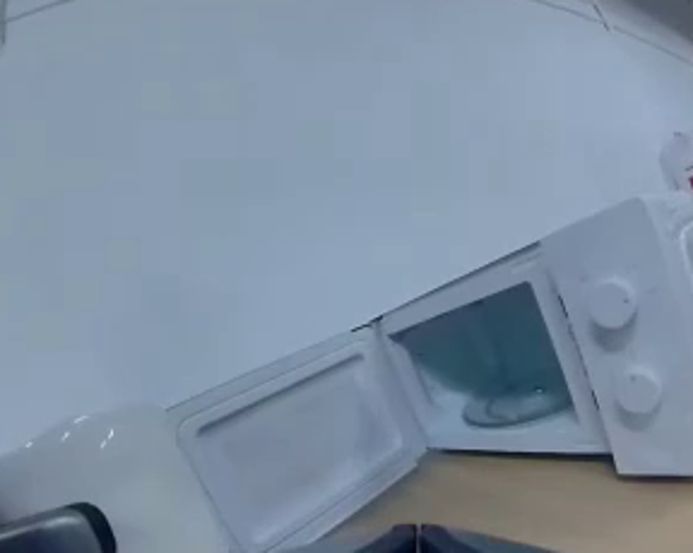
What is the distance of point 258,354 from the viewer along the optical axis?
0.72 m

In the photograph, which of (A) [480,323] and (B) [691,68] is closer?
(A) [480,323]

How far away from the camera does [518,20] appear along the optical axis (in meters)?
1.35

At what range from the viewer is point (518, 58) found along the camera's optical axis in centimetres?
125.6

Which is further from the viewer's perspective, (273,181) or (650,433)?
(273,181)

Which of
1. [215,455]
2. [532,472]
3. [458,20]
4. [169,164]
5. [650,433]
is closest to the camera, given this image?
[650,433]

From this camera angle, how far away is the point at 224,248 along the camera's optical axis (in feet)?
2.52

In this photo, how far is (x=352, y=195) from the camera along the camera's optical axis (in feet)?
2.89

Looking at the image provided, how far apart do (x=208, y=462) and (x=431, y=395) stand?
0.37 m

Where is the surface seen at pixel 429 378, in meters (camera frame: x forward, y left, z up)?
(0.608, -0.144, -0.179)

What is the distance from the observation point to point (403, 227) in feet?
2.93

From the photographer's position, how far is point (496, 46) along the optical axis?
1.23 metres

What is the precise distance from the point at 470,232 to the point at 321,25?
75.1cm

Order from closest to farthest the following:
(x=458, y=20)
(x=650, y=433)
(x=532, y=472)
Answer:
1. (x=650, y=433)
2. (x=532, y=472)
3. (x=458, y=20)

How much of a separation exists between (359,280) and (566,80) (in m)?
1.33

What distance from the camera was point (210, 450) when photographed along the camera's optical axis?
0.42m

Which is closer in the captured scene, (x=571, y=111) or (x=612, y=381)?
(x=612, y=381)

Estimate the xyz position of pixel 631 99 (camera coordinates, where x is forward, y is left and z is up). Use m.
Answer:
(1.512, -1.419, 1.009)

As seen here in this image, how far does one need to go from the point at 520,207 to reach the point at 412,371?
0.72 meters

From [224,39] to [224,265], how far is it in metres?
0.63

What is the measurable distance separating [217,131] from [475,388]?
794 millimetres

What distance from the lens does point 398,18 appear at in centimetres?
112.0

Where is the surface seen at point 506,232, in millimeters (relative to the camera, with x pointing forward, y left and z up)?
(986, -451, 140)
